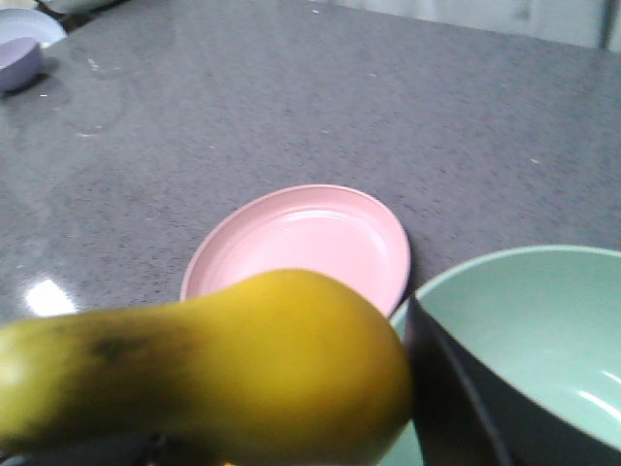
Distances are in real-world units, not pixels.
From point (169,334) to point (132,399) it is 1.0cm.
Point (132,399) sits 6.3cm from the camera.
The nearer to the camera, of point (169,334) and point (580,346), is point (169,334).
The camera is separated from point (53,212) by 59.1cm.
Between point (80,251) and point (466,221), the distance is 40.7cm.
